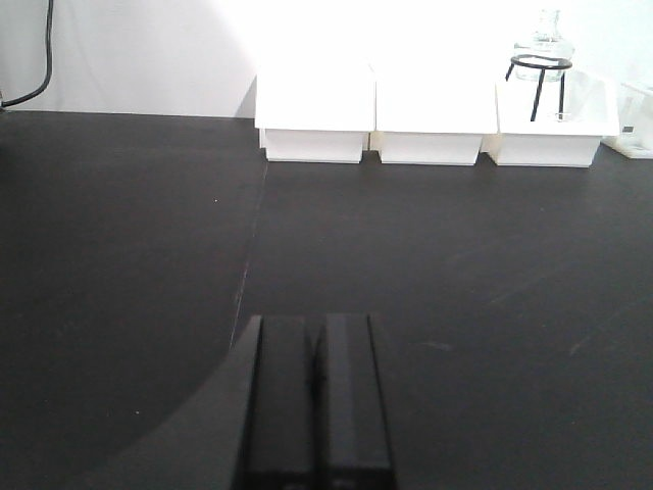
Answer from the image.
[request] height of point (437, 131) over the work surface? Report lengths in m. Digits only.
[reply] 0.050
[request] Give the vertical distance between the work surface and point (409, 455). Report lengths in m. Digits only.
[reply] 0.180
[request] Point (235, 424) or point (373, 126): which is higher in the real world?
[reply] point (235, 424)
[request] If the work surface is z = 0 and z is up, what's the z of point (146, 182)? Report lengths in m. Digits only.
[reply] 0.000
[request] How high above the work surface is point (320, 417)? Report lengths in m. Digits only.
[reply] 0.175
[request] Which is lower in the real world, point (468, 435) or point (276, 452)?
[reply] point (468, 435)
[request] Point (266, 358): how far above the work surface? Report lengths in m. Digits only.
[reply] 0.172
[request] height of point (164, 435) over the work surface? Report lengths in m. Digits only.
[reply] 0.179
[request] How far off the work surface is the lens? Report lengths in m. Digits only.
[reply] 0.241
